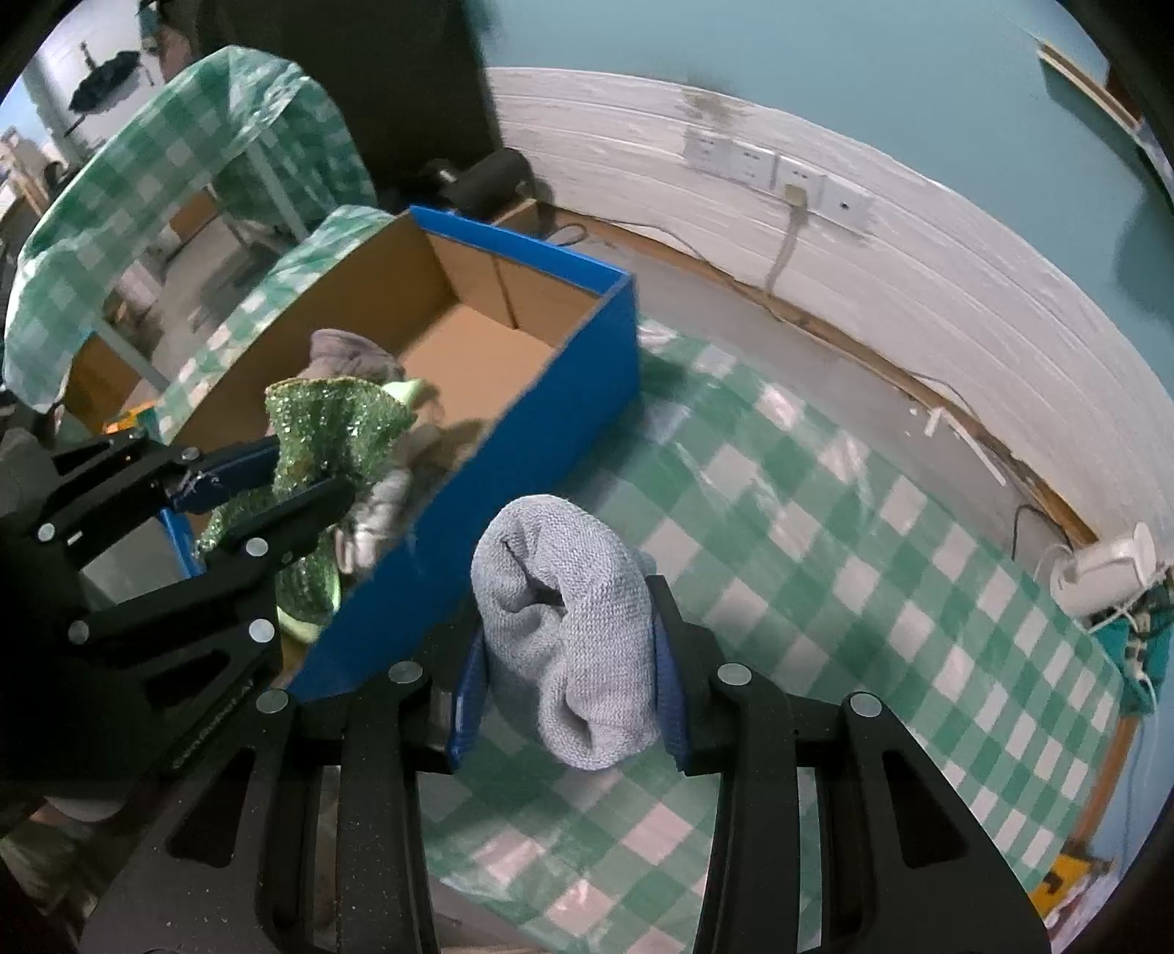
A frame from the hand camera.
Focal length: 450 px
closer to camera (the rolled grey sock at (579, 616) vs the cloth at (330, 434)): rolled grey sock
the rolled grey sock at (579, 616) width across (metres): 0.036
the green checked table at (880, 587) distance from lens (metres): 0.247
